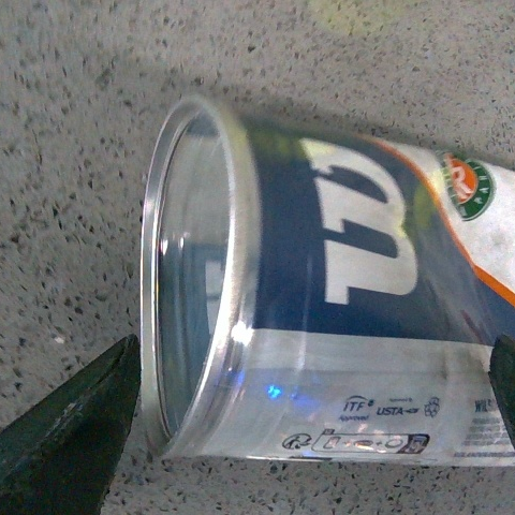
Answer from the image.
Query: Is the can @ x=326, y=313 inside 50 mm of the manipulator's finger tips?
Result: yes
